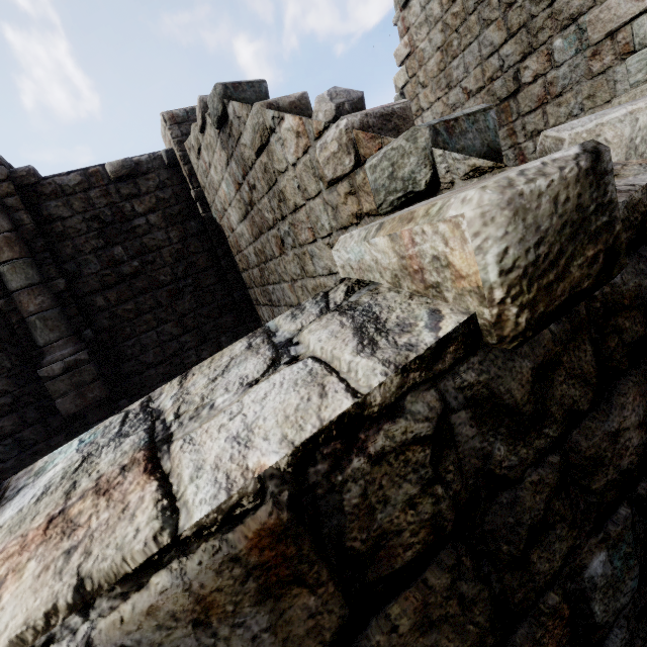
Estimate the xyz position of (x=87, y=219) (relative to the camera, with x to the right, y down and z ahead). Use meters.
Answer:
(-5.97, -2.62, 8.18)

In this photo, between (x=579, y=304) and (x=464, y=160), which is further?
(x=464, y=160)

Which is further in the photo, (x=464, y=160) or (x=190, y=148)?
(x=190, y=148)

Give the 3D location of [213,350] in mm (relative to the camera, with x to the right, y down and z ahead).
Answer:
(-3253, 794, 9594)

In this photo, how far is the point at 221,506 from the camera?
64 centimetres

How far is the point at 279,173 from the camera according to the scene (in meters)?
4.43

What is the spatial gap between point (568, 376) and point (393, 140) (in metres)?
2.20

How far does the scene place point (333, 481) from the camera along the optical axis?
0.75 meters

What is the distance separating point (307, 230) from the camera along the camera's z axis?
440 centimetres

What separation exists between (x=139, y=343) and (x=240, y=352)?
899cm

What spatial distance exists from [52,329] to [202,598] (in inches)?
360

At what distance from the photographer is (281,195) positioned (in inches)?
183

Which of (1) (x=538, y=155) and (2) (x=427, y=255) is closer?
(2) (x=427, y=255)

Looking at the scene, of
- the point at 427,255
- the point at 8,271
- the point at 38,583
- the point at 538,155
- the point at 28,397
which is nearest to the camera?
the point at 38,583

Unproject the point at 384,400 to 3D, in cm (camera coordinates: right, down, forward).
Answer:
(15, 19, 79)

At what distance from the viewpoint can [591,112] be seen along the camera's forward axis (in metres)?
4.99

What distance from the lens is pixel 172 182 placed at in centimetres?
890

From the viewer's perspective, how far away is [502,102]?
6156 mm

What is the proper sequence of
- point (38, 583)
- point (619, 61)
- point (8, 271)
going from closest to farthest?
point (38, 583) → point (619, 61) → point (8, 271)

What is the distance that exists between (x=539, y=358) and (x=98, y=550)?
1.25 meters

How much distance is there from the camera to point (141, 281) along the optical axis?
28.7 ft

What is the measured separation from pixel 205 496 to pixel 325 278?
4.01 m

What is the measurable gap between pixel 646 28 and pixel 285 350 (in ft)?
21.1
